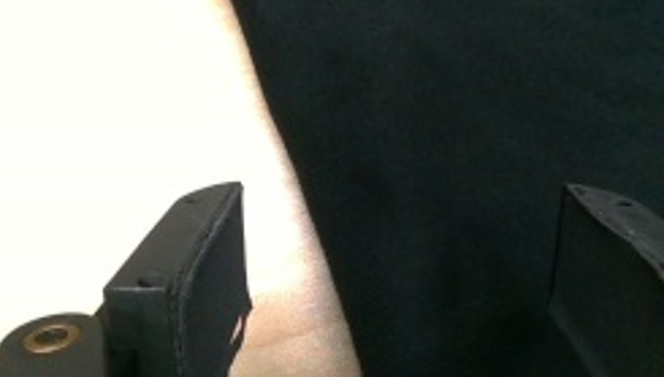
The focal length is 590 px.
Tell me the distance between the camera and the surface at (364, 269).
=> 10.2 cm
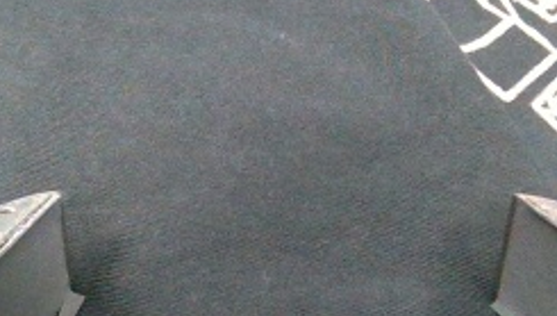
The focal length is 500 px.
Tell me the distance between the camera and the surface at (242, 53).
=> 11.9 cm
